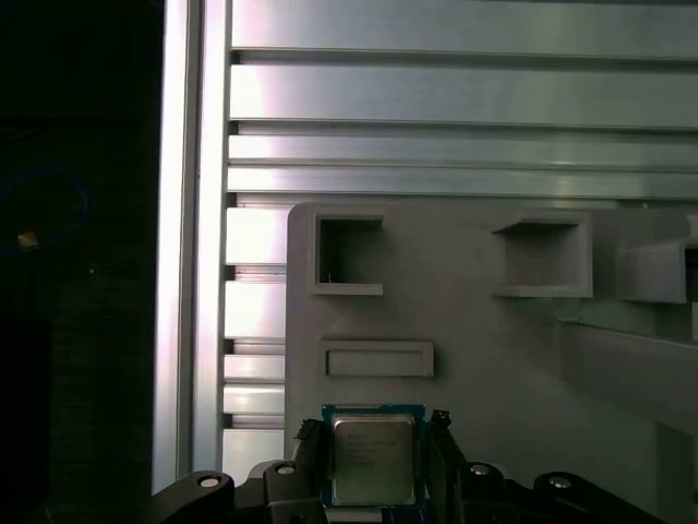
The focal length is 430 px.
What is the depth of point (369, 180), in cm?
23.9
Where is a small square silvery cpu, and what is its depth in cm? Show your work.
Pixel: (374, 444)
Opposite edges: (334, 459), (413, 459)
Span in the image = 413 - 334 = 79 px
Actual span ≈ 2.6 cm
Depth = focal length × actual span / span in the image = 430 × 2.6 / 79 = 14.2 cm
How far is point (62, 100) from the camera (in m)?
1.103
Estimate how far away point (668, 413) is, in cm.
15.0
